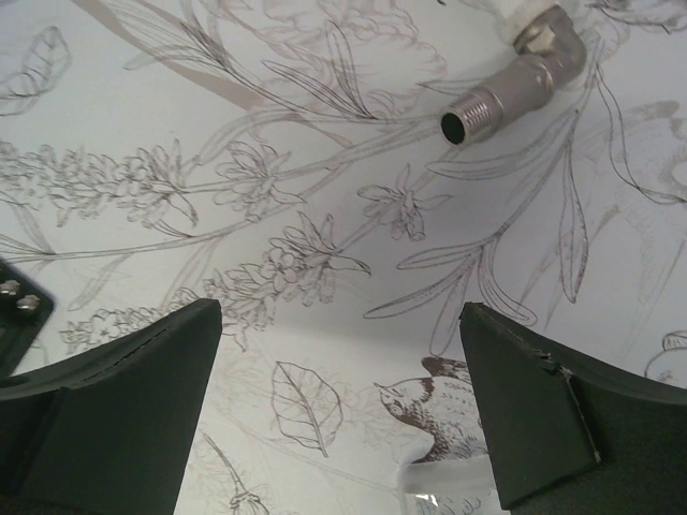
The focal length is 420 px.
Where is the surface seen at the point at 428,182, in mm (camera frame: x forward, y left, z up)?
(213, -41, 39)

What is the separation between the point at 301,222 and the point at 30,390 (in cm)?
15.9

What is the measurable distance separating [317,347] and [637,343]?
150 mm

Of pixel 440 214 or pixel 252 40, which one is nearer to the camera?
pixel 440 214

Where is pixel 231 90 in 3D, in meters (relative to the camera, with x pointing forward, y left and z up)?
(0.232, 0.064, 0.094)

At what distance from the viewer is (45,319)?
0.748 ft

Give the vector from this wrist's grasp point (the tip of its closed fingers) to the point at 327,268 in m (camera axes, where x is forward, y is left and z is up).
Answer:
(0.065, 0.004, 0.013)

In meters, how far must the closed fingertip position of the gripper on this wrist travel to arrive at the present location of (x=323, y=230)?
0.076

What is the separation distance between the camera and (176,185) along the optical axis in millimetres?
230

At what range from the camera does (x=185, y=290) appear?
222mm

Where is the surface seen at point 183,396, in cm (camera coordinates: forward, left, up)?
(11.6, 4.5, -3.8)

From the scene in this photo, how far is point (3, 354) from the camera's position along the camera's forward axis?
0.218 m

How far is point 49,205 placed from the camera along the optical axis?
0.238 metres

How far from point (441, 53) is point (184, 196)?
0.516ft

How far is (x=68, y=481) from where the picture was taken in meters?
0.070

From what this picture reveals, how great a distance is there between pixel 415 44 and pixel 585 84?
0.289 ft

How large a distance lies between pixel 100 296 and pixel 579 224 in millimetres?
250

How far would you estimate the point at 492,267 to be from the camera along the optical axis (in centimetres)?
20.5

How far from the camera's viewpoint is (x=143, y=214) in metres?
0.230

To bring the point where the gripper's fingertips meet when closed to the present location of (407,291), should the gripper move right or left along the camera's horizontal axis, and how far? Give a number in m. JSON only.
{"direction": "right", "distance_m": 0.035}

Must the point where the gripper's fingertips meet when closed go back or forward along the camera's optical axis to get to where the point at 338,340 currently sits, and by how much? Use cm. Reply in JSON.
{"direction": "forward", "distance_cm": 6.1}

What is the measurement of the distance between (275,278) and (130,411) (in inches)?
5.18

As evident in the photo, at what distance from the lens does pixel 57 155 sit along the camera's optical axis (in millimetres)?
241
